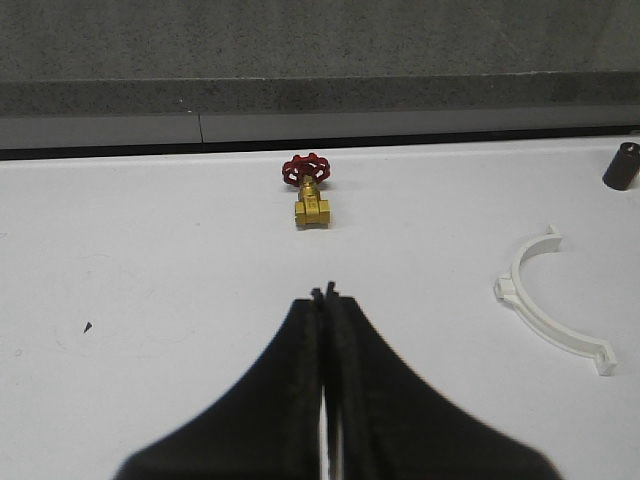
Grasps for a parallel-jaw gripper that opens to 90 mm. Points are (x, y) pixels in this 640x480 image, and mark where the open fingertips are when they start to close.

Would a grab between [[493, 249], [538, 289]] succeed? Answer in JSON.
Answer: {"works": true}

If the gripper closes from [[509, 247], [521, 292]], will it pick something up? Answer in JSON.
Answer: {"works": false, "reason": "finger_hits_object"}

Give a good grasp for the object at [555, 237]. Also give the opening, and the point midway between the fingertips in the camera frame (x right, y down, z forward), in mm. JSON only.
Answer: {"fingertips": [[484, 291], [529, 293]], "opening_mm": 41, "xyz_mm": [167, 67, 443]}

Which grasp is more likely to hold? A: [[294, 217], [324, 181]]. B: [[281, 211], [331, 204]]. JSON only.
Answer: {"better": "B", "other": "too_narrow"}

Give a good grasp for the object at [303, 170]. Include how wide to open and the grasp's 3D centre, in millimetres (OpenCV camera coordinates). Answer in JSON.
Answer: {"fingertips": [[288, 196], [329, 195]], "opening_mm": 43, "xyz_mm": [-12, -23, 516]}

